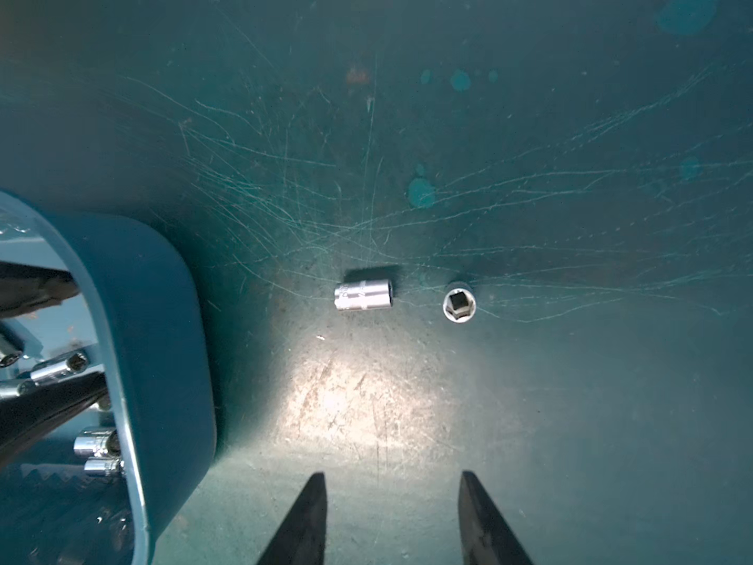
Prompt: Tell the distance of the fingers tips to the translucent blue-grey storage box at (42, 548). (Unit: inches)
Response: 7.9 in

